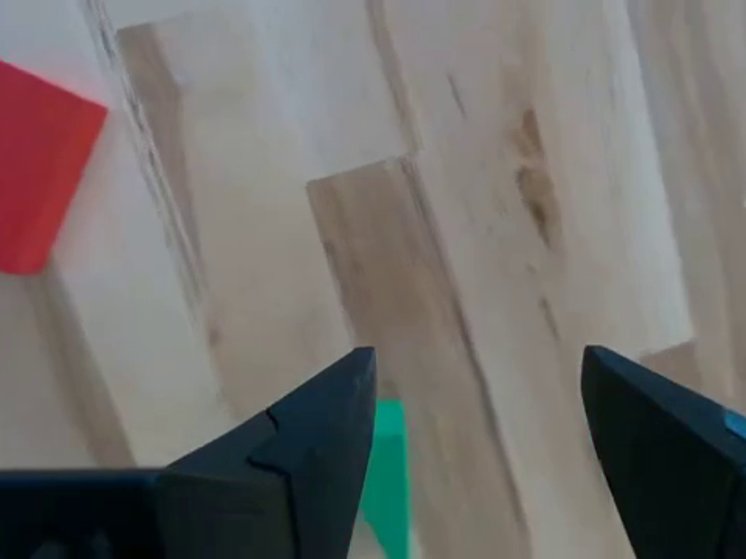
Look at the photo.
1. the 3d offset from hand to the red block at (11,163) in hand frame
Tell me briefly.
Should be 0.139 m left, 0.036 m up and 0.057 m forward.
